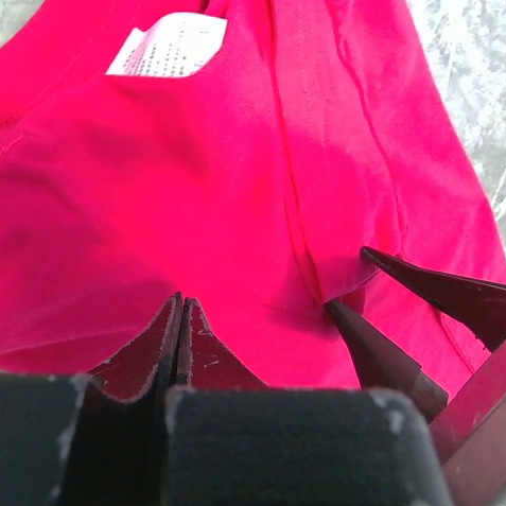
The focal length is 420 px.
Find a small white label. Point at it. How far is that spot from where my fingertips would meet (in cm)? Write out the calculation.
Where the fingertips would meet: pixel (184, 306), depth ≈ 14.9 cm
Small white label: pixel (185, 39), depth ≈ 14.5 cm
Forward = object depth - fingertip depth = 14.5 - 14.9 = -0.4 cm
Right of the fingertips ≈ 0.0 cm
Down from the fingertips ≈ -9.4 cm
Distance = √(forward² + right² + down²) = √((-0.4)² + 0.0² + (-9.4)²) = 9.4 cm
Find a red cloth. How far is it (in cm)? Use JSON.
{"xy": [48, 195], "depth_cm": 14.0}
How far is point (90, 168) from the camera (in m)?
0.143
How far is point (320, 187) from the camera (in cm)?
21.0
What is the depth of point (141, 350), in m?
0.094
